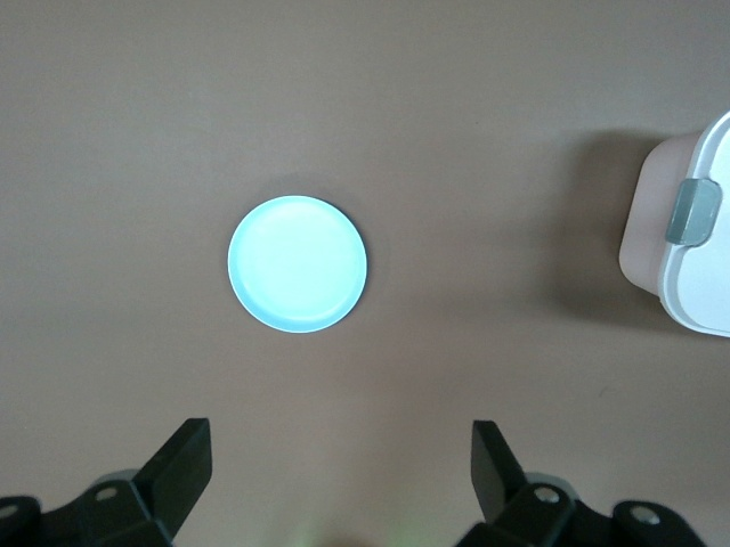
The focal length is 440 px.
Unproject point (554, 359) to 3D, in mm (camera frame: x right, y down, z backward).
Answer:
(265, 116, -626)

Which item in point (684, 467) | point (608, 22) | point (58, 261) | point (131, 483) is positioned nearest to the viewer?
point (131, 483)

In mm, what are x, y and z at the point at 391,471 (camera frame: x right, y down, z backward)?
(35, 294, -670)

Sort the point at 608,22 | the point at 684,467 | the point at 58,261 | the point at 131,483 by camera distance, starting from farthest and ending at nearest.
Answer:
the point at 684,467 → the point at 58,261 → the point at 608,22 → the point at 131,483

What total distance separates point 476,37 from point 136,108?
0.443 metres

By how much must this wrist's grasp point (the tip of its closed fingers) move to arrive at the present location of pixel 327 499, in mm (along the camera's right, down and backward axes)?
(-53, 282, -519)

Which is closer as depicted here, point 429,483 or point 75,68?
point 75,68

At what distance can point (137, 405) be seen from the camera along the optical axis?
0.658 meters

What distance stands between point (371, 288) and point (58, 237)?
440 mm

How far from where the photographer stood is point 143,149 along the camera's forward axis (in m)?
0.581

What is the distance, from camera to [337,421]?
0.654m

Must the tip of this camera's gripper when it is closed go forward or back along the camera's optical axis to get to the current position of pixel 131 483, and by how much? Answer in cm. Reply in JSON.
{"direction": "back", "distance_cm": 5.0}

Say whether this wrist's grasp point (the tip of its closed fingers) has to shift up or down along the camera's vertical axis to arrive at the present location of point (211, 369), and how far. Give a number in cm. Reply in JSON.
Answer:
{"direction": "down", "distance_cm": 7.1}

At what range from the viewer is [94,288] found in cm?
62.2

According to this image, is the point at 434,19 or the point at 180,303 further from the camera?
the point at 180,303

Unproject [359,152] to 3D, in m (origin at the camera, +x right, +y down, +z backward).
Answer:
(-0.011, -0.164, -0.575)

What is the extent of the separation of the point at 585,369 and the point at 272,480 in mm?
496

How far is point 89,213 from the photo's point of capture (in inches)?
23.63

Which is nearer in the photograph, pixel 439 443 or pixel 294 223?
pixel 294 223

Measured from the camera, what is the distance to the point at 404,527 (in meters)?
0.690

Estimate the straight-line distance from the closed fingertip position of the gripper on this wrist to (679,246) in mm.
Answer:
439

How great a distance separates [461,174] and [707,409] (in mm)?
498

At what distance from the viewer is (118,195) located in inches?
23.40

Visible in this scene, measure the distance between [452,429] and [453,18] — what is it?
1.820 ft

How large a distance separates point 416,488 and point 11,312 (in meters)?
0.650

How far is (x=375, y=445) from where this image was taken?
66.1cm

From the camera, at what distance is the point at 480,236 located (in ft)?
1.948
